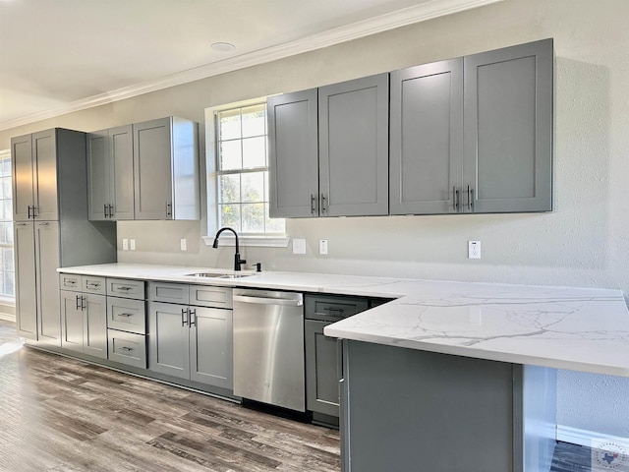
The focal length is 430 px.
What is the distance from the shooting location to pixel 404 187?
2.64m

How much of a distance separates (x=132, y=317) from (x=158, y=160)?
141 centimetres

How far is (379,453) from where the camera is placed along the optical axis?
1.58m

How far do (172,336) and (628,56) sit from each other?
3554mm

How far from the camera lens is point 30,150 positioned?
4.58m

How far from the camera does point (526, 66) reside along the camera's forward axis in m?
2.26

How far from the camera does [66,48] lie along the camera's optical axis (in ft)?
11.5

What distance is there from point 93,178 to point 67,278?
1.06 meters

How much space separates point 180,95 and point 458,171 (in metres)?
2.96

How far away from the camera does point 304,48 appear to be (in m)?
3.43

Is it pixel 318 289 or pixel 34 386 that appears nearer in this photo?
pixel 318 289

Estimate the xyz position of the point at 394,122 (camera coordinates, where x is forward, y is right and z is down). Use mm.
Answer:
(2656, 493, -699)

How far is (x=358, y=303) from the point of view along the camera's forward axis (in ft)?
8.54

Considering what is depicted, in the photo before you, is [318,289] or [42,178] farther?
[42,178]

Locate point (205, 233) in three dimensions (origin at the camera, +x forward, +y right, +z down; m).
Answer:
(4.07, -1.02, -0.02)

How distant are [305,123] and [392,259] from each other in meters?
1.14

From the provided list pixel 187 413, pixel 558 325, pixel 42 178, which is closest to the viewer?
pixel 558 325

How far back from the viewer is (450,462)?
4.78 ft

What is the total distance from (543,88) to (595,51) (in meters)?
0.54

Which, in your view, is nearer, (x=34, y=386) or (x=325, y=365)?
(x=325, y=365)

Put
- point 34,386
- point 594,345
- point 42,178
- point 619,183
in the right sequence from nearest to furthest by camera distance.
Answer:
point 594,345, point 619,183, point 34,386, point 42,178

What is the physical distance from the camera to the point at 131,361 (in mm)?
3738

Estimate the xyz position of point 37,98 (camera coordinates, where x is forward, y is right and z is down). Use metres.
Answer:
(4.89, -3.14, -1.55)
